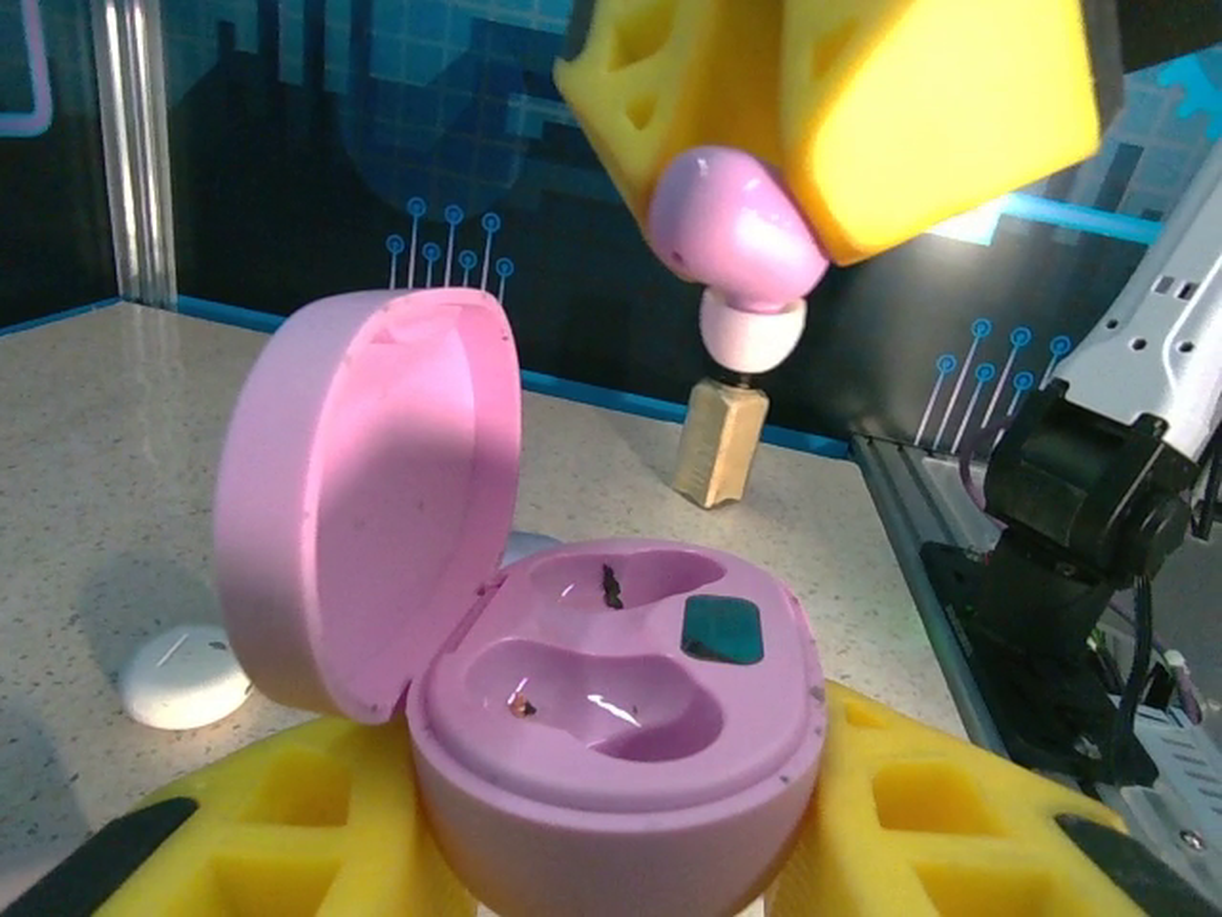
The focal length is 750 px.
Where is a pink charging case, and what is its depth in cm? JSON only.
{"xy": [631, 698], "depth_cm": 7.4}
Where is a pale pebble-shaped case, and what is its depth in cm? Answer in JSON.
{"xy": [182, 673], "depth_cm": 28.5}
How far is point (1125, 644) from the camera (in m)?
0.465
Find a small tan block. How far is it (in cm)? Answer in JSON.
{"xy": [722, 434], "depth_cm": 50.2}
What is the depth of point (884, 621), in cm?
44.2
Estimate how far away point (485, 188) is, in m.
0.686
